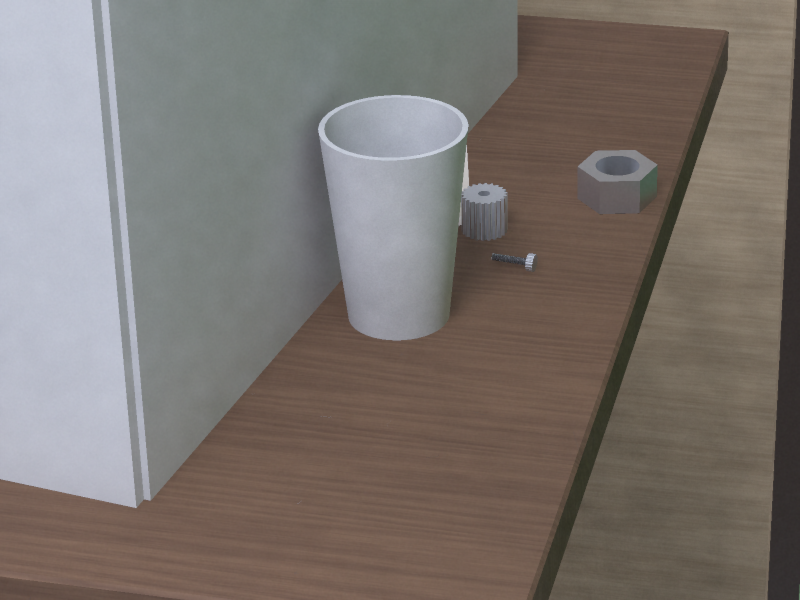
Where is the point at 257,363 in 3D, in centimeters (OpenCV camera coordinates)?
(-7.1, 3.2, 134.6)

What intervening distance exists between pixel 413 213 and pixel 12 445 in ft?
0.756

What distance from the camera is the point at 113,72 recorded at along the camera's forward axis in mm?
1148

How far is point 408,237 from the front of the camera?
1342 mm

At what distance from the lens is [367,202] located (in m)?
1.333

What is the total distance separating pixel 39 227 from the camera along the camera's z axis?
3.914ft

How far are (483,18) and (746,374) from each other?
695mm

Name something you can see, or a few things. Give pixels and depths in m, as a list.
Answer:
- gear (484, 211): 1.462 m
- bolt (527, 261): 1.433 m

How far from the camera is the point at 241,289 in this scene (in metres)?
1.312

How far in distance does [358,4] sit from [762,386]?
2.921 feet

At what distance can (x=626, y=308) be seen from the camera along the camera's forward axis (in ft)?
4.596

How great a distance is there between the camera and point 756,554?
2.275 metres

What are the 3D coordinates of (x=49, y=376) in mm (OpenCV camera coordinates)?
(-160, 35, 1232)

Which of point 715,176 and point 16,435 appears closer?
point 16,435

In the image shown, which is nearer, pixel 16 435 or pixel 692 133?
pixel 16 435

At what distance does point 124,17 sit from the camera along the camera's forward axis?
114.8cm

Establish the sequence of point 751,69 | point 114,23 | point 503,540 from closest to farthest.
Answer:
point 114,23 → point 503,540 → point 751,69

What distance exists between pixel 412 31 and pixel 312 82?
135mm
